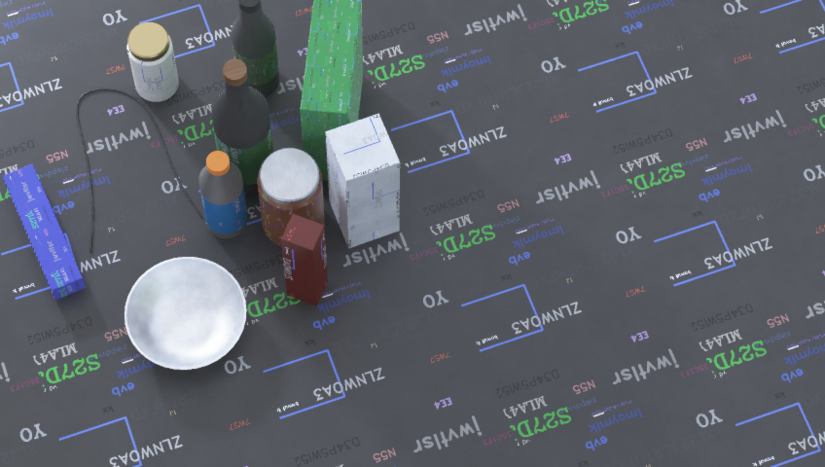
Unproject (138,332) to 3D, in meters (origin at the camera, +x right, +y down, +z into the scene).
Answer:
(-0.366, 0.132, 2.931)

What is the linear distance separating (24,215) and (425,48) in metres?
0.616

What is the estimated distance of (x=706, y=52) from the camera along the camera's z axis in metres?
3.139

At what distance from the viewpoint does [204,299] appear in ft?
9.741

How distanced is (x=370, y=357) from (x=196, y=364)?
23.3 cm

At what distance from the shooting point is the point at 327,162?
2922 millimetres

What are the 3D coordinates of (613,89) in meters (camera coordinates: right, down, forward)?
(0.285, -0.204, 3.112)

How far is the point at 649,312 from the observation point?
9.754ft

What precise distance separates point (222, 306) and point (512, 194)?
0.432 metres

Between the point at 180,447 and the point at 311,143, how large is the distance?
440 millimetres

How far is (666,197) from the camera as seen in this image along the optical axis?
119.83 inches

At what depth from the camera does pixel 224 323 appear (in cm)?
295.2

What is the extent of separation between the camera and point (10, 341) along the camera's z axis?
2.945m

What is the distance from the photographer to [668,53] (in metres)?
3.138

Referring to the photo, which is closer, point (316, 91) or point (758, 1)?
point (316, 91)

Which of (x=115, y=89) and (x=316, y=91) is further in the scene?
(x=115, y=89)

